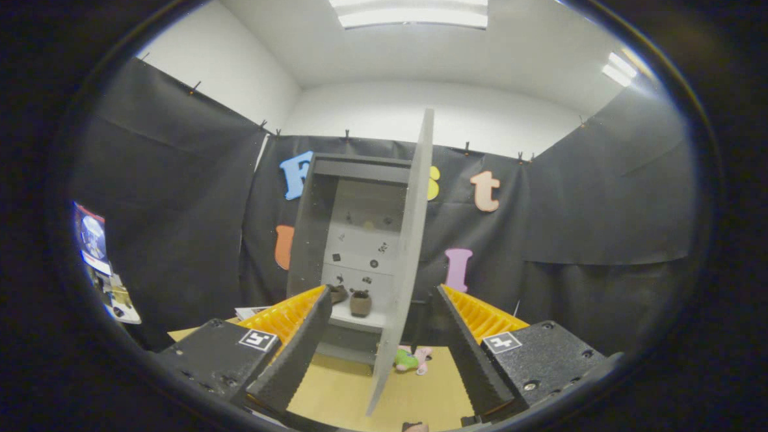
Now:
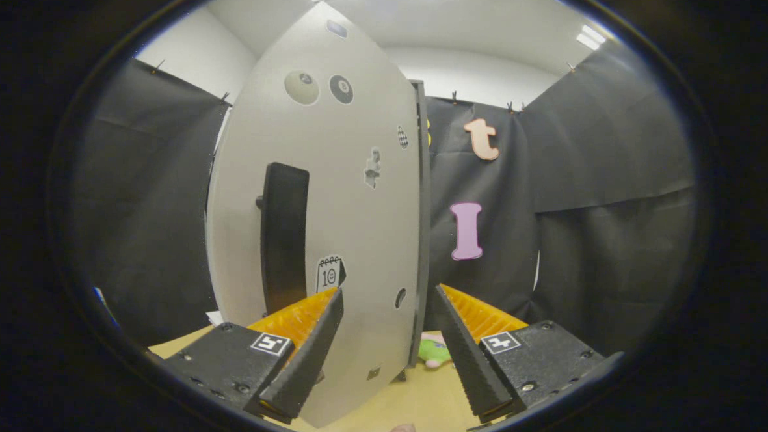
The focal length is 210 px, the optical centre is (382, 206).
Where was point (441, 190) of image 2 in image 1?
[440, 236]
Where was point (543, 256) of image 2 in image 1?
[522, 303]
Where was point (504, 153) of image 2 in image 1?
[505, 205]
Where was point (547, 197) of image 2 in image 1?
[535, 248]
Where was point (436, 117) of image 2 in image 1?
[447, 167]
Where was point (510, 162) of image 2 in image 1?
[509, 213]
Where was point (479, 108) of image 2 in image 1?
[489, 159]
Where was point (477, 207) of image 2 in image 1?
[469, 253]
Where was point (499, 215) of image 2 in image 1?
[489, 260]
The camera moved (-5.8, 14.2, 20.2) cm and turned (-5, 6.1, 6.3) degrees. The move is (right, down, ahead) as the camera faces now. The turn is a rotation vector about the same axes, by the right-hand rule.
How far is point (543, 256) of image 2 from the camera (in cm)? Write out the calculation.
Same point in image 1: (522, 303)
Lens distortion: too large to triangulate
Estimated depth ~ 76.9 cm
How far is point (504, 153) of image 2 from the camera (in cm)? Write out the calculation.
Same point in image 1: (505, 205)
Lens distortion: too large to triangulate
Estimated depth ~ 91.8 cm
